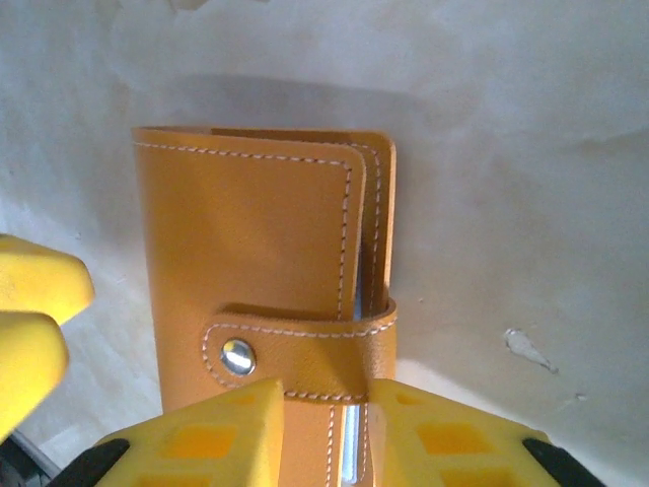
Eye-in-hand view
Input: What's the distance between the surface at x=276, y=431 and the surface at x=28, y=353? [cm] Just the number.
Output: 5.3
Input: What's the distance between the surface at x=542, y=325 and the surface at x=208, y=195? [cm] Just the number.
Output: 8.0
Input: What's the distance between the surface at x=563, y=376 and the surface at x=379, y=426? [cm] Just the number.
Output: 4.3
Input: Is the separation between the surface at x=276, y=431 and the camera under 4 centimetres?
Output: no
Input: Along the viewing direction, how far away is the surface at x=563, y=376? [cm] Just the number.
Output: 8.6
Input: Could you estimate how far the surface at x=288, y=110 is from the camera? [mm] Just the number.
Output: 105
